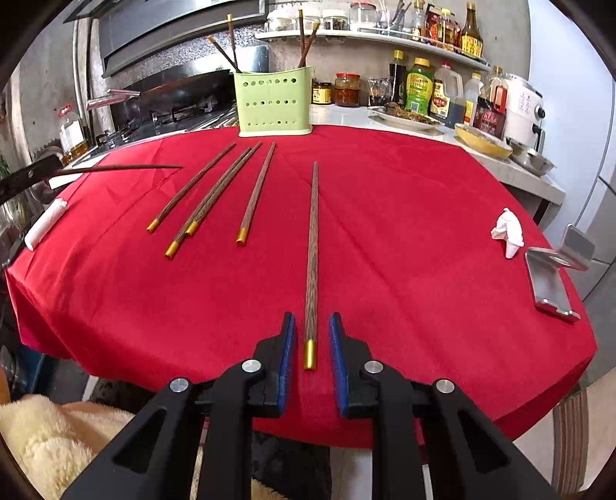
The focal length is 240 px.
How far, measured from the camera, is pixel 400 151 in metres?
0.346

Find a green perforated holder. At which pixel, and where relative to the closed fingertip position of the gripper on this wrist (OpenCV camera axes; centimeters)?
(274, 102), offset (-6.6, -32.5, 22.2)

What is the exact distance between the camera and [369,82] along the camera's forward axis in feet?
2.067

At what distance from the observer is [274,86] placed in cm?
32.8

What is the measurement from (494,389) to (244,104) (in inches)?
20.04

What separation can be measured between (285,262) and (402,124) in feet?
1.745

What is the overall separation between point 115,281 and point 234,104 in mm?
832

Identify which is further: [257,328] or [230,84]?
[230,84]

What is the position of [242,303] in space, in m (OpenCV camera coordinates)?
(-0.043, 0.026, 0.145)

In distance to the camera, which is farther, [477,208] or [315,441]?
[477,208]

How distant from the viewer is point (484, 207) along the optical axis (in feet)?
0.776

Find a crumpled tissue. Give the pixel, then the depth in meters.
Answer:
(508, 233), 0.170 meters

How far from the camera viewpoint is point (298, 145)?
34.9 centimetres

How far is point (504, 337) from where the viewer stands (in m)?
0.120

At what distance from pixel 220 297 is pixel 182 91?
72.5cm

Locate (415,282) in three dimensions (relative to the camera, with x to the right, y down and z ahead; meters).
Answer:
(0.075, 0.014, 0.157)

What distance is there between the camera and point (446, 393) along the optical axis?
6.0 cm

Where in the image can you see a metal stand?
(551,277)

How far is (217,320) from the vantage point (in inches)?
5.33

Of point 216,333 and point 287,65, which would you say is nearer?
point 216,333
